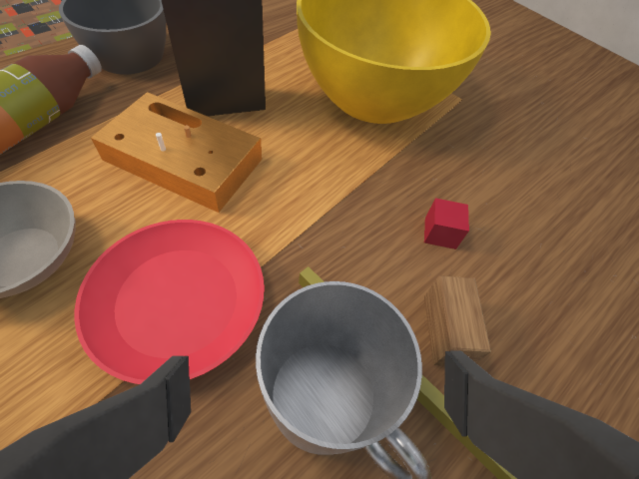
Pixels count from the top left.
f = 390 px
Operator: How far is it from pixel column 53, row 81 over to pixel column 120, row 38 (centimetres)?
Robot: 8.4 centimeters
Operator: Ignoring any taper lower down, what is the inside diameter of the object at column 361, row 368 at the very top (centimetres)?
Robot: 8.2 centimeters
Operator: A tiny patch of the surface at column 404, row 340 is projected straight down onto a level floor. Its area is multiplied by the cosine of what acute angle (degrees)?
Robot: 88°
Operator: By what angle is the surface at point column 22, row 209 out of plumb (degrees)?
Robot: 38°
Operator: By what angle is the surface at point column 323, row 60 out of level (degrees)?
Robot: 81°
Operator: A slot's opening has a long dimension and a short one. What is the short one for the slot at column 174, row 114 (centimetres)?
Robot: 1.5 centimeters
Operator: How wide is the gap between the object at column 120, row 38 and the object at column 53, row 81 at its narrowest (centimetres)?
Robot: 0.7 centimeters
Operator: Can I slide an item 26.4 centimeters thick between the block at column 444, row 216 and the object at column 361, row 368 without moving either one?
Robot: Nope
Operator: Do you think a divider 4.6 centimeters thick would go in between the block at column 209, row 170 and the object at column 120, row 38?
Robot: Yep
